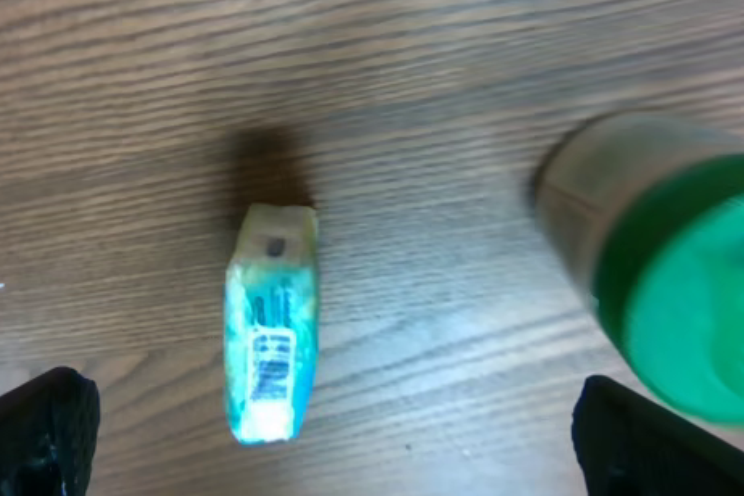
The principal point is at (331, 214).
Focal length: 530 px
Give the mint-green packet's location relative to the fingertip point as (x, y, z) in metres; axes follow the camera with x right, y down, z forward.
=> [-0.017, -0.017, 0.070]
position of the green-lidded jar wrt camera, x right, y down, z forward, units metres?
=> [0.083, 0.001, 0.119]
